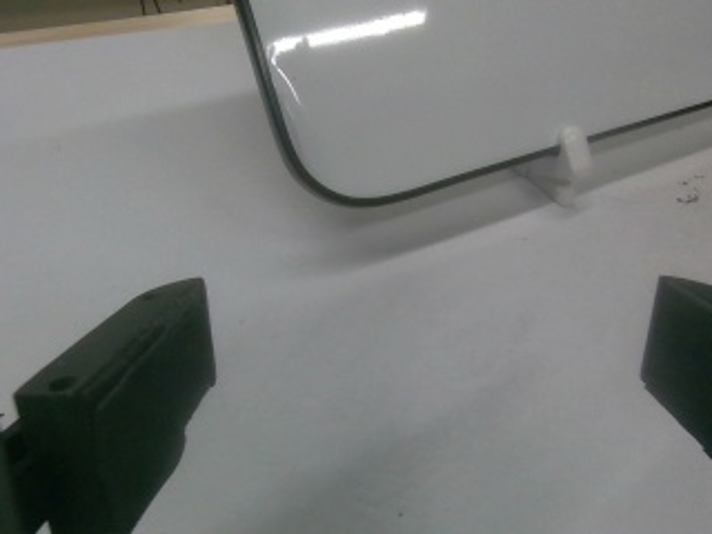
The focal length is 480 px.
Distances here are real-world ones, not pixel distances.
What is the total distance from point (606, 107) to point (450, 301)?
11.7 centimetres

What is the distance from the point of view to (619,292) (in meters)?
0.192

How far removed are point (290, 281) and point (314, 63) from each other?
0.085 metres

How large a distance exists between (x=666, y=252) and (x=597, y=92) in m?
0.078

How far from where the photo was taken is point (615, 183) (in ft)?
0.776

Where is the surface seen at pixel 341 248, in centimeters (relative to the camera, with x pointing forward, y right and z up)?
(20.9, -0.6, 0.8)

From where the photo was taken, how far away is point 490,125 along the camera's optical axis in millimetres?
180

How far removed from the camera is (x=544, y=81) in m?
0.194

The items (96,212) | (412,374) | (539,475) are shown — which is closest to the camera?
(539,475)

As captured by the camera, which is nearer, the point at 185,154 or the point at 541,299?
the point at 541,299

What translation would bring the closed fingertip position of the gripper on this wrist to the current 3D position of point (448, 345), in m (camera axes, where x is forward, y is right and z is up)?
(0.063, 0.019, -0.021)

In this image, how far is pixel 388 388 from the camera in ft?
0.542

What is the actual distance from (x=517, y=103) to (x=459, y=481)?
140mm

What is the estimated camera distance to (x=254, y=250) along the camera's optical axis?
20.8 centimetres

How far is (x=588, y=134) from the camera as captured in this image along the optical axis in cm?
20.8

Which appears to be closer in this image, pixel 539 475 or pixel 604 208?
pixel 539 475

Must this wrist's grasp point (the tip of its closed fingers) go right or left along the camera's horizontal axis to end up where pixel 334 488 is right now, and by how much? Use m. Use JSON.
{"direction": "left", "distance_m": 0.022}

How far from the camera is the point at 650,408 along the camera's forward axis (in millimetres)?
159

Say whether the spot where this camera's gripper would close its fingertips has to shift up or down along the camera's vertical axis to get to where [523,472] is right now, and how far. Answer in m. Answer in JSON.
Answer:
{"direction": "down", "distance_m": 0.056}

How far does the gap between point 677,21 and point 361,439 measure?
247 mm

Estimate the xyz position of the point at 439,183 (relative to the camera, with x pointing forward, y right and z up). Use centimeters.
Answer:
(16.8, 2.9, 2.9)

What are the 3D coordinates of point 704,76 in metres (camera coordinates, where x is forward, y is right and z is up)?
(0.237, 0.179, 0.098)

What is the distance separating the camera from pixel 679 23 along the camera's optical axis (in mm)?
229

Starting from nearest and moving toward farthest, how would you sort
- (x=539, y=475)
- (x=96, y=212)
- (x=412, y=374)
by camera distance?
(x=539, y=475)
(x=412, y=374)
(x=96, y=212)

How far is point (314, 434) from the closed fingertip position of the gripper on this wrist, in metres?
0.068

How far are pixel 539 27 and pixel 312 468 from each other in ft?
0.616

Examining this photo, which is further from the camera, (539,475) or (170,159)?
(170,159)
